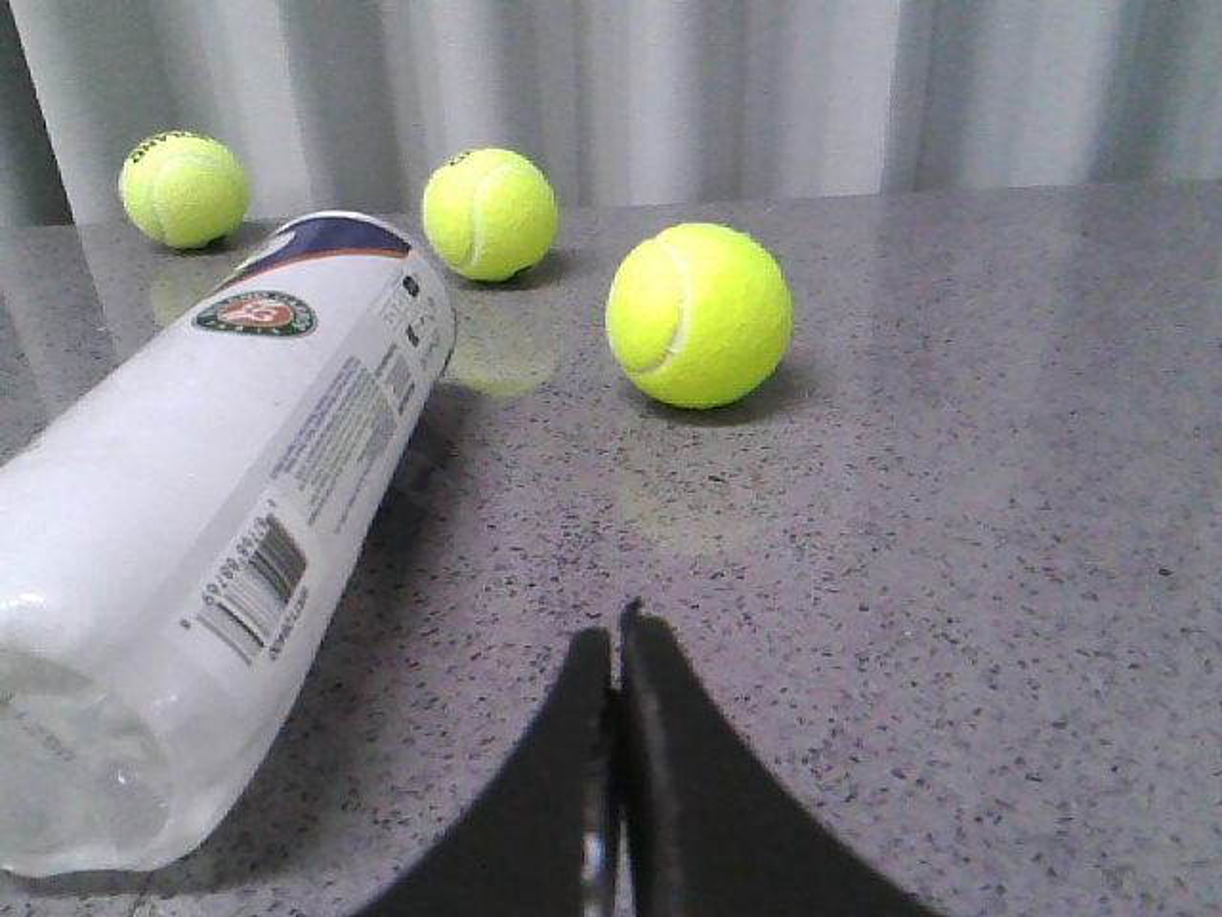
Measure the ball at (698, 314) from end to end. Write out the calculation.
Physical size ≈ 6.6 cm
Edges: (632, 381), (765, 248)
Size in pixels = √((765 - 632)² + (381 - 248)²) = 188 px
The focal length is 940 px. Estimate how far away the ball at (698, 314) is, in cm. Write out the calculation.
Depth = focal length × physical size / size in pixels = 940 × 6.6 / 188 = 33.0 cm
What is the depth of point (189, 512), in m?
0.174
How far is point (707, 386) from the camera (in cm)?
32.6
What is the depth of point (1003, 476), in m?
0.298
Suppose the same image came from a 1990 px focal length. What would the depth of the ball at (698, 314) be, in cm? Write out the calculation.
Depth = focal length × physical size / size in pixels = 1990 × 6.6 / 188 = 69.9 cm
